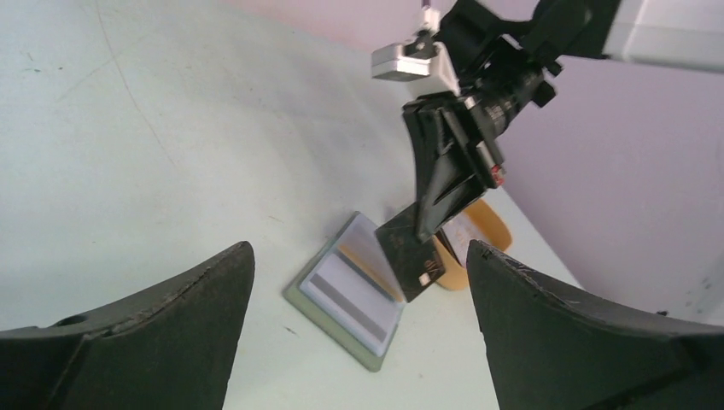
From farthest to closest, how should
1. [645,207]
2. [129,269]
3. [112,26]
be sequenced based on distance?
[645,207] > [112,26] > [129,269]

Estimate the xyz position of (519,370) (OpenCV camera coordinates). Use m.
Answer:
(0.043, 0.045, 0.100)

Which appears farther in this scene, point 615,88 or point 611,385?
point 615,88

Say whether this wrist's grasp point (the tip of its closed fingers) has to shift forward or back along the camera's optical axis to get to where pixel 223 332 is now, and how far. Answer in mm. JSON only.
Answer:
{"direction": "back", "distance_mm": 35}

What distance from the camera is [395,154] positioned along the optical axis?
59.1 cm

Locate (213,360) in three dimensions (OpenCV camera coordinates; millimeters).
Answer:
(-45, 46, 108)

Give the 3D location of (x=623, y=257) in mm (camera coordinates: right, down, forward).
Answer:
(499, 99, 699)

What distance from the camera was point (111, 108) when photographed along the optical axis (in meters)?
0.328

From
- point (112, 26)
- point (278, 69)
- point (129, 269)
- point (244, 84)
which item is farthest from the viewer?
point (278, 69)

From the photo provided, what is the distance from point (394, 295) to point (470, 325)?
4.82 inches

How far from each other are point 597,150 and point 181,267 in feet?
2.475

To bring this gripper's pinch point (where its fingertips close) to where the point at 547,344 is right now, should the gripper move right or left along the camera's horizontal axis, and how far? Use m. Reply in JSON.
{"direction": "right", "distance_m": 0.044}

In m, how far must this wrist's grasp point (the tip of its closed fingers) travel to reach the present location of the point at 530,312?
0.072

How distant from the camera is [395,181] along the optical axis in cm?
53.6

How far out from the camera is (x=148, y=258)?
0.264m

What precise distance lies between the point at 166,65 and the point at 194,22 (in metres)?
0.127

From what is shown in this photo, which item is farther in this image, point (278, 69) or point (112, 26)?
point (278, 69)

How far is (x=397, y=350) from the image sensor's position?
34.3cm

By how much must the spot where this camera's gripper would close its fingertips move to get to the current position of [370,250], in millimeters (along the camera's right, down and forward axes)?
(8, 29, 239)

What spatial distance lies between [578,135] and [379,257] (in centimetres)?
57.2

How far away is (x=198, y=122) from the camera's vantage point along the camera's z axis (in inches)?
15.01

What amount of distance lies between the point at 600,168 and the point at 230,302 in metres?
0.785

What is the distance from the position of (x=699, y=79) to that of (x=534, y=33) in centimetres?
50.3

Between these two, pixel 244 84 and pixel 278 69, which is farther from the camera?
pixel 278 69

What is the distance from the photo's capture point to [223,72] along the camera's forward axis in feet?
1.507

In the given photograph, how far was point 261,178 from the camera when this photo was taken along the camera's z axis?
1.255ft

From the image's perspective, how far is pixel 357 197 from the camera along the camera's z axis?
457mm
